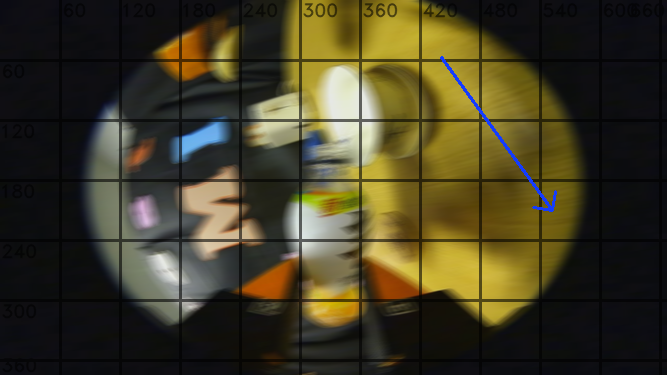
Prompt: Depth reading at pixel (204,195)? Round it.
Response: Around 0.53m.

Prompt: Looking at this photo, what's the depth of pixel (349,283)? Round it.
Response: Around 0.11m.

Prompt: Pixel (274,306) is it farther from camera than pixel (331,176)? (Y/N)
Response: N.

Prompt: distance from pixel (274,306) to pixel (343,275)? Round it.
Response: Around 0.05m.

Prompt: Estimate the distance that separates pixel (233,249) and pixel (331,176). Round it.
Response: Around 0.64m.

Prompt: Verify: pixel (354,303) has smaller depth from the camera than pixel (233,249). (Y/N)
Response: Y.

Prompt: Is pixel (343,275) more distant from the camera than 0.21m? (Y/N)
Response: N.

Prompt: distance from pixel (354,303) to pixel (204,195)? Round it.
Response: Around 0.68m.

